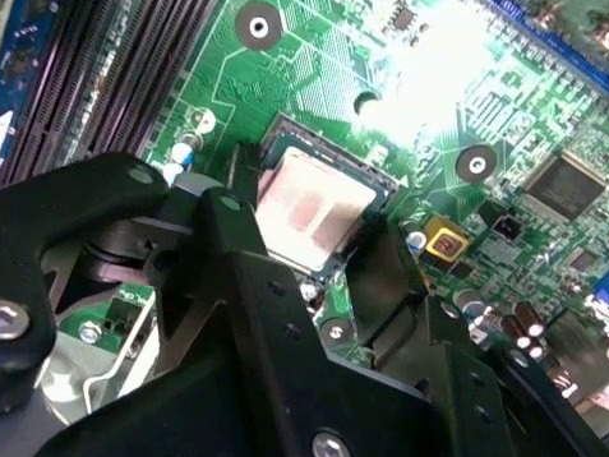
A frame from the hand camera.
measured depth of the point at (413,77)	0.140m
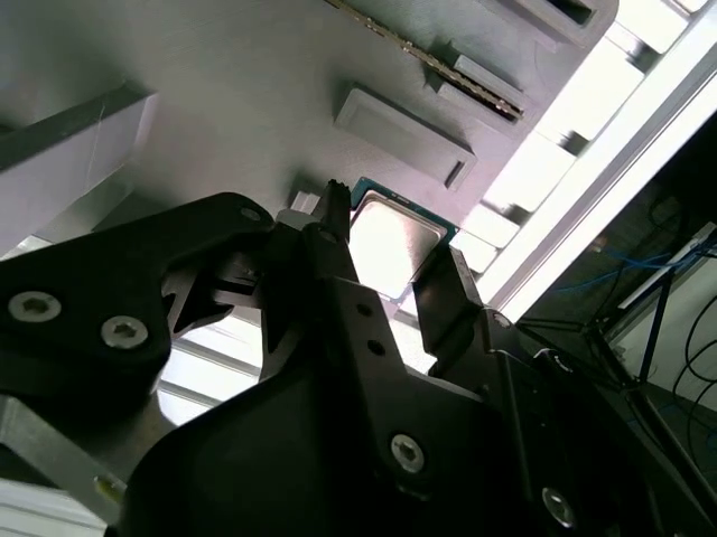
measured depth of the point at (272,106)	0.180m
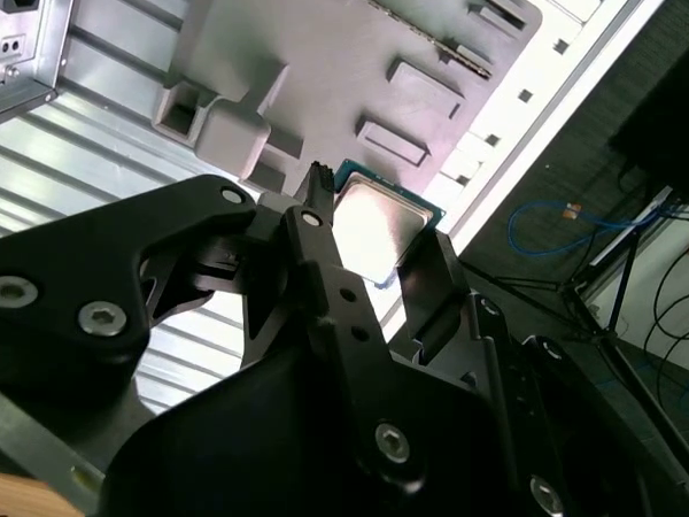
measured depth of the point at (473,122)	0.347m
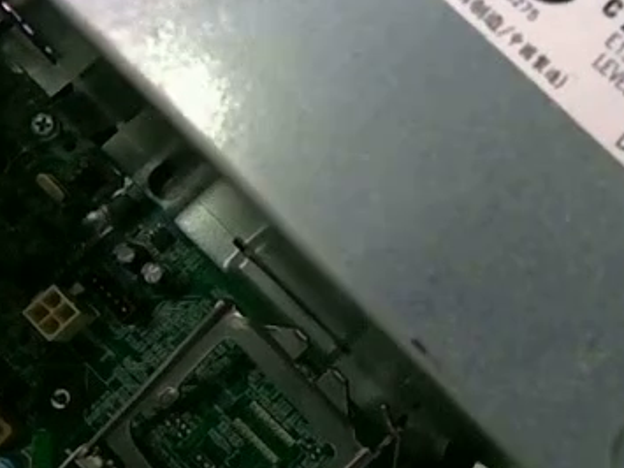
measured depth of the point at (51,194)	0.191m
